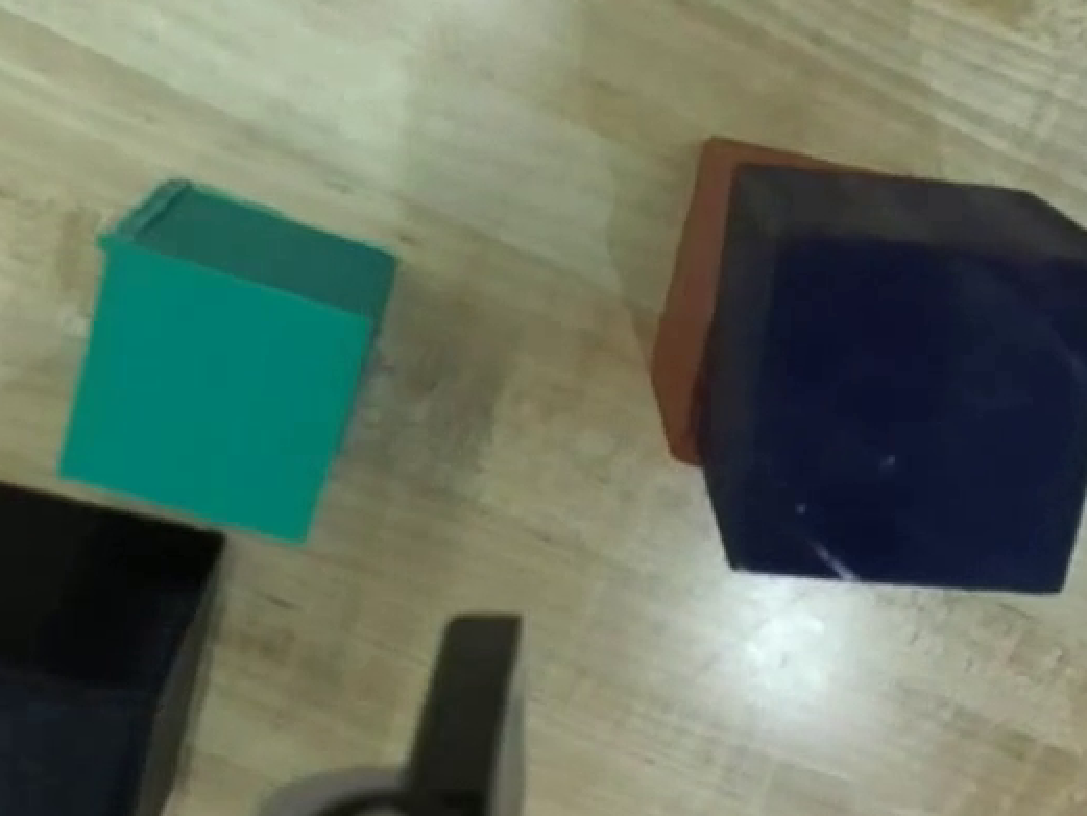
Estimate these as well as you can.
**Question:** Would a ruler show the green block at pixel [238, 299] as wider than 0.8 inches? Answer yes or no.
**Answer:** Yes

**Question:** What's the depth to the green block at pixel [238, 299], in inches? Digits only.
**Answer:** 9.9

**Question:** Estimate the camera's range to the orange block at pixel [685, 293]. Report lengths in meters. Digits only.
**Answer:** 0.286

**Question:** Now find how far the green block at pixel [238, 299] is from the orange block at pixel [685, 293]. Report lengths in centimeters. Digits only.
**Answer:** 8.2

